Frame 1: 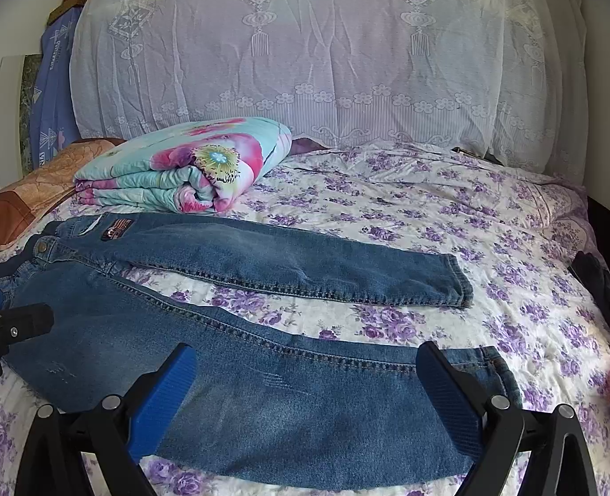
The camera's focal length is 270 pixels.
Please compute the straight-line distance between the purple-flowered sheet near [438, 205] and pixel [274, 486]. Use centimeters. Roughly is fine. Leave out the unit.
58
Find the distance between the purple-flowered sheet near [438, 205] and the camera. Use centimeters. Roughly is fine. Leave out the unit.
55
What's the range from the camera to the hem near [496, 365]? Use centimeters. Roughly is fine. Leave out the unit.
19
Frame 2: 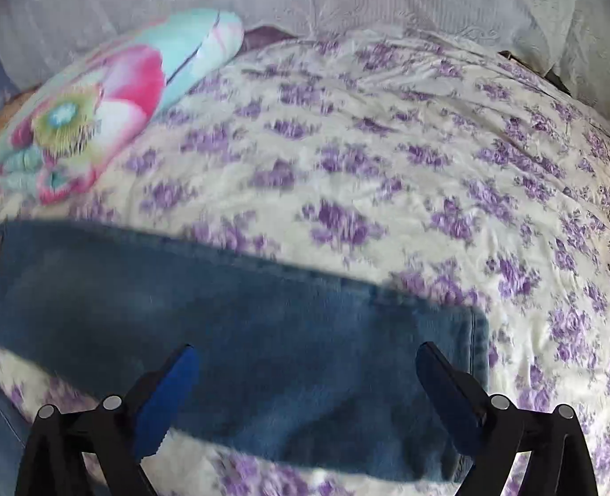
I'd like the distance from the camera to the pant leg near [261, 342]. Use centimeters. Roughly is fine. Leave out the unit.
15
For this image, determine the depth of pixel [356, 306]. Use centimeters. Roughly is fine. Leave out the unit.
16
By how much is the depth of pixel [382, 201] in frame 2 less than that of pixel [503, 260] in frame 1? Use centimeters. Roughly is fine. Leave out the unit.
18
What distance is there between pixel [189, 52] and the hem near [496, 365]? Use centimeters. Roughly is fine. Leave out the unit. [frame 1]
99
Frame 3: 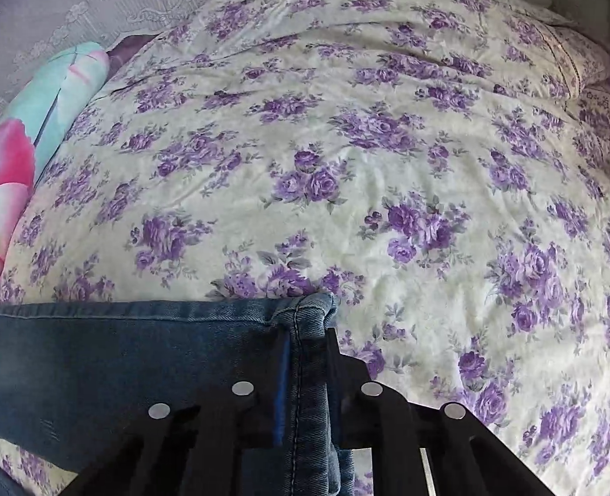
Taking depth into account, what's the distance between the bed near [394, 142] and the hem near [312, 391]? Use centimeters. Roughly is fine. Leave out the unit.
18
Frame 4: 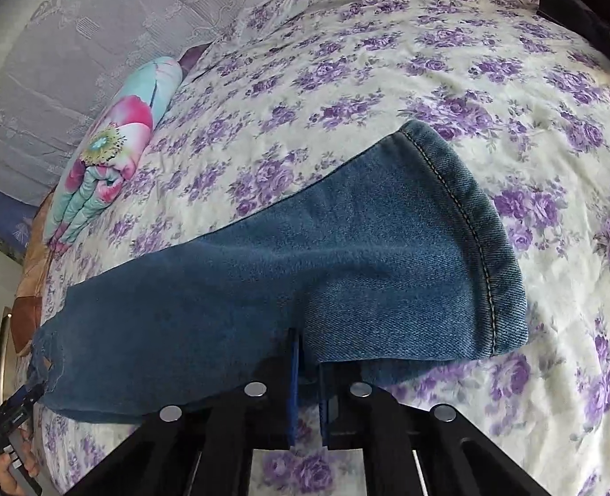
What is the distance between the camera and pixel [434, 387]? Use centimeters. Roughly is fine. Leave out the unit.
10
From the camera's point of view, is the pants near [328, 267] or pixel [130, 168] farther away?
pixel [130, 168]
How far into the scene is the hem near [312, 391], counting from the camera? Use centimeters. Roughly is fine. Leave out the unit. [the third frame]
9
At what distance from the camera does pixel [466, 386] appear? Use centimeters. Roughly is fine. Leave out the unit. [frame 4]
9
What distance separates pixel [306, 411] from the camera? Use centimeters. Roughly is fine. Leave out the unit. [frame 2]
12
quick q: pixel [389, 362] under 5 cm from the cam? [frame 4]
no
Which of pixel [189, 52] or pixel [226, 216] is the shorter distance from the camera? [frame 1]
pixel [226, 216]
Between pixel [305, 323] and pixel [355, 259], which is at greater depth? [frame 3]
pixel [355, 259]
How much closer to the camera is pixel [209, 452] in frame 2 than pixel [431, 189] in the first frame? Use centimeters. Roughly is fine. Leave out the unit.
49
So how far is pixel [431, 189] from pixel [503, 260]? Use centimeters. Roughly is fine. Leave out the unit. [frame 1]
26
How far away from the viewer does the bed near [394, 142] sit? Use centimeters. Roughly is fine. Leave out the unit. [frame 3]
19
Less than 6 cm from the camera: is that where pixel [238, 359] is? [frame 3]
no
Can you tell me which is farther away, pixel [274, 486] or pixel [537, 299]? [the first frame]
pixel [537, 299]
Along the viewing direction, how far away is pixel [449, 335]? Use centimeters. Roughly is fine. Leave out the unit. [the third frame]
12
